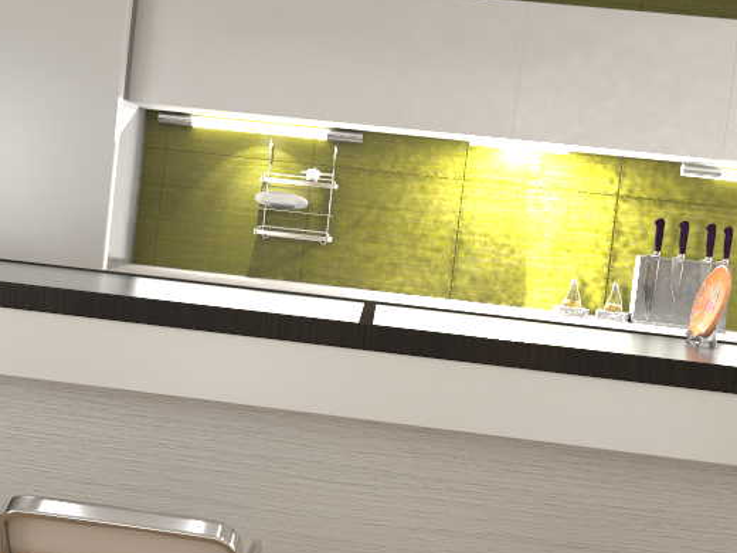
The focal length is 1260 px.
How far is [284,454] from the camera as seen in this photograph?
2.80 meters

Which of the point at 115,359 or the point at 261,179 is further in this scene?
the point at 261,179

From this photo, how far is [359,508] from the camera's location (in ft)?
9.19

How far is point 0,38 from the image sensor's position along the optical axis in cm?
390

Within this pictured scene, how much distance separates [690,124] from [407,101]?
88cm

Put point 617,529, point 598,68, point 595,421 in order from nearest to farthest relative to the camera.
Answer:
point 595,421
point 617,529
point 598,68

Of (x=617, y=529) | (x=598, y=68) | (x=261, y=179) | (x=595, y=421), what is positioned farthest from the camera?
(x=261, y=179)

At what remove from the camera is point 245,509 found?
281 cm

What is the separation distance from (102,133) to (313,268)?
0.91 metres

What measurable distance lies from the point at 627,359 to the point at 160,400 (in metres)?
1.01

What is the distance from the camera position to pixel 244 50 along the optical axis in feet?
13.2

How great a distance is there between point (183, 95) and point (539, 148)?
1221 millimetres

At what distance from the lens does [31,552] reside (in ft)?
6.64

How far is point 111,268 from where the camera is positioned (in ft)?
13.2

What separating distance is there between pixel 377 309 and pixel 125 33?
1445 millimetres

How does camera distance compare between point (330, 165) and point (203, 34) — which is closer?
point (203, 34)

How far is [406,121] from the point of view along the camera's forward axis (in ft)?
13.2

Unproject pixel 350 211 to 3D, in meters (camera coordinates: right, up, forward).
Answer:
(-0.06, 0.22, 4.38)

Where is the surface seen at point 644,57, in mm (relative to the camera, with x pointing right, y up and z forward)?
(850, 680, 4003)

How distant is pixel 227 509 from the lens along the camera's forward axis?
2807 mm

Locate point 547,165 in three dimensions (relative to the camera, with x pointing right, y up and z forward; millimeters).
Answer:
(605, 379, 4356)

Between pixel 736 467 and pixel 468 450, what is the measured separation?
57 cm
